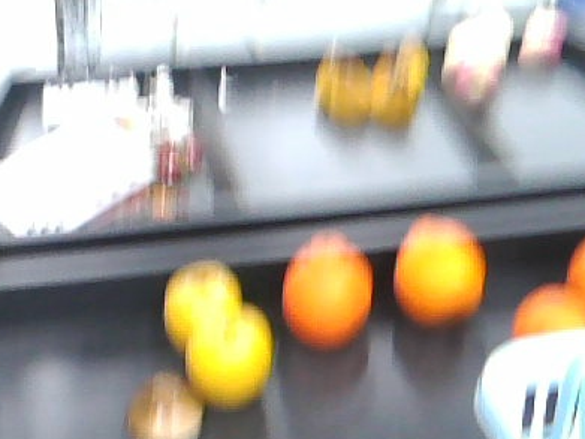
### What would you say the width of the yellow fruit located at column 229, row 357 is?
around 7.9 centimetres

